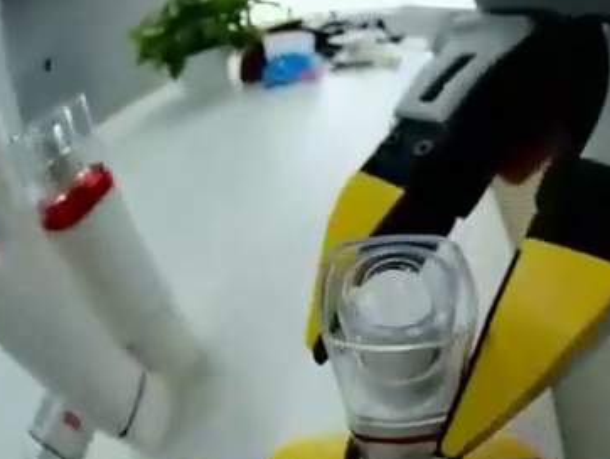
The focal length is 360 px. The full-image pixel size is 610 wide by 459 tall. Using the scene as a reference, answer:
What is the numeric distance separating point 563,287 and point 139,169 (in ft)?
1.941

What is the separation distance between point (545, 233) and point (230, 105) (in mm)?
772

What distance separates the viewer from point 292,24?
39.44 inches

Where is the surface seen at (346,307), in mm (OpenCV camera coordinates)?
(8, 15, 69)

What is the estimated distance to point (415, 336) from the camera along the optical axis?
0.210 ft

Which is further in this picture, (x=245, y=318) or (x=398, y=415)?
(x=245, y=318)

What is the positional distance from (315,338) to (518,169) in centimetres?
8.8

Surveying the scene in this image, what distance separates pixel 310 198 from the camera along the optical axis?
0.340 metres

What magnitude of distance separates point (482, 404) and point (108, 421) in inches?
6.36

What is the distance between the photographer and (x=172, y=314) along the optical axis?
18.7 cm

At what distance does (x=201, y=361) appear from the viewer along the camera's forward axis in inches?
8.16

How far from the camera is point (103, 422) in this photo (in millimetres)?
132

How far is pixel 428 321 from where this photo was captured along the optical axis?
2.52 inches

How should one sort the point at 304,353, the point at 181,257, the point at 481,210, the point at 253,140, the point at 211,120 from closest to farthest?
the point at 304,353
the point at 481,210
the point at 181,257
the point at 253,140
the point at 211,120

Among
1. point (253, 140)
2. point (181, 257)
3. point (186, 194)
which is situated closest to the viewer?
point (181, 257)

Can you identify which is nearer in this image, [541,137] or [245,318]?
[541,137]

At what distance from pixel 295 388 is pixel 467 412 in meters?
0.141

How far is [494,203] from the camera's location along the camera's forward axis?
280mm

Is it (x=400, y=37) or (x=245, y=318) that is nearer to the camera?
(x=245, y=318)

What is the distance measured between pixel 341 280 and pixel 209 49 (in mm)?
891

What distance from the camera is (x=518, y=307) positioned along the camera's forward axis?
0.179 ft

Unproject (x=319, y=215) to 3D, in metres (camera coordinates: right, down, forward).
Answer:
(0.012, -0.012, 0.313)

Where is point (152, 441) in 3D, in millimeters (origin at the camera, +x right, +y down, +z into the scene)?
(-90, 107, 157)
